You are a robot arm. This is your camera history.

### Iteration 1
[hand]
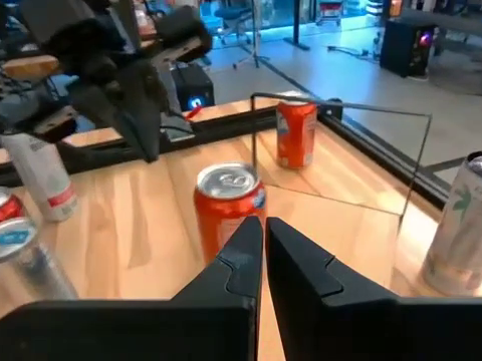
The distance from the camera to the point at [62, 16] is 0.225 m.

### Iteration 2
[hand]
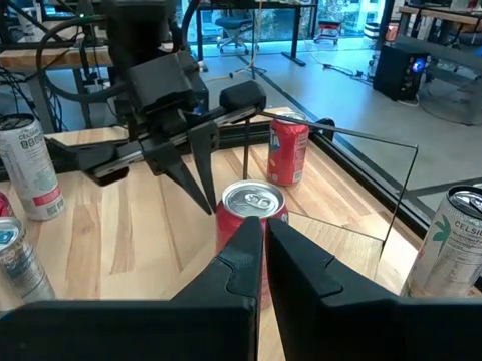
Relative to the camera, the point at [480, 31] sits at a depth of 3.042 m.
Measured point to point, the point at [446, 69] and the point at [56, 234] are 3.992 m apart.
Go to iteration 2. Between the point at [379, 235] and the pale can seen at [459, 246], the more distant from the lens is the point at [379, 235].
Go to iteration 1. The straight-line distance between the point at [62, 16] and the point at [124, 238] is 0.318 m.

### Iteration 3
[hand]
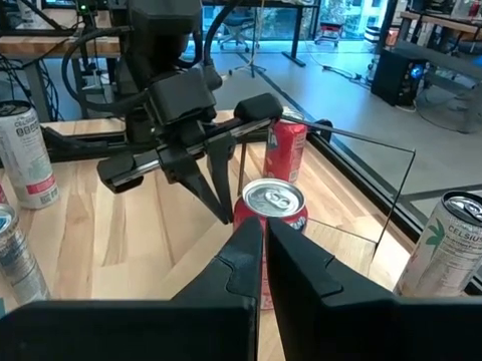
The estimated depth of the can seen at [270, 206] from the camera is 0.272 m.
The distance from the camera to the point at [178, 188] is 0.569 m.
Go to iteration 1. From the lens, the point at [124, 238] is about 0.471 m away.

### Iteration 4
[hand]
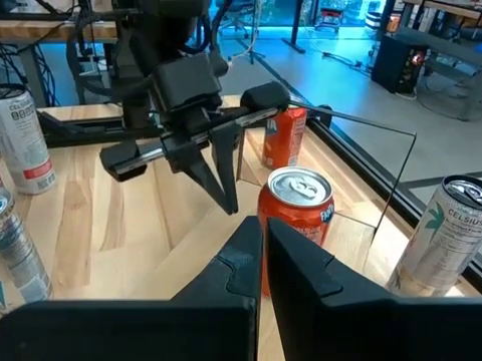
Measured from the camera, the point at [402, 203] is 0.513 m away.
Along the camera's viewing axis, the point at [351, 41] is 4.910 m out.
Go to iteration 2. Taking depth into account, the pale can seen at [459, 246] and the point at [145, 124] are 0.313 m apart.
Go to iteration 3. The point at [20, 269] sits 0.300 m from the camera.
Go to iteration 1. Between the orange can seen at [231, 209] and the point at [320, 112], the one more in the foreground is the orange can seen at [231, 209].
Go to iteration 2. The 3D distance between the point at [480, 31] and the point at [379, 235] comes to 3.561 m.
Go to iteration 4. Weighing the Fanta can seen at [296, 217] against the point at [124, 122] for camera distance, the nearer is the Fanta can seen at [296, 217].
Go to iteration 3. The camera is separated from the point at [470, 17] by 3.291 m.
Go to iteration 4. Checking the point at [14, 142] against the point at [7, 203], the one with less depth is the point at [7, 203].
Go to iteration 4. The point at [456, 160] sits 2.384 m from the camera.
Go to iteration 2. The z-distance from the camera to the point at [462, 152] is 2.519 m.
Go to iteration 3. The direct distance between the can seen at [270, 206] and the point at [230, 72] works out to 3.901 m.
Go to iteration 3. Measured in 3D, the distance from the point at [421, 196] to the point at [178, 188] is 1.980 m.
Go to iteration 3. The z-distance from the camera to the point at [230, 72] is 3.942 m.
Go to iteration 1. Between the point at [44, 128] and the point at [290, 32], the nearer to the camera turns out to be the point at [44, 128].
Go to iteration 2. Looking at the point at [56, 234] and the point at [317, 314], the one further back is the point at [56, 234].
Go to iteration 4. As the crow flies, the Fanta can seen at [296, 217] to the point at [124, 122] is 0.510 m.
